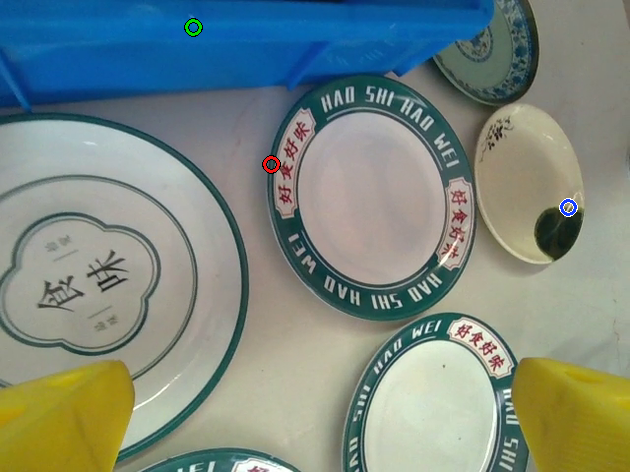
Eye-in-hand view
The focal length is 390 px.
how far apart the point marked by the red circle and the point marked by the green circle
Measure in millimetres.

102 mm

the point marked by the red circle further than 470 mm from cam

no

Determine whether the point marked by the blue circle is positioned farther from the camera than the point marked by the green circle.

yes

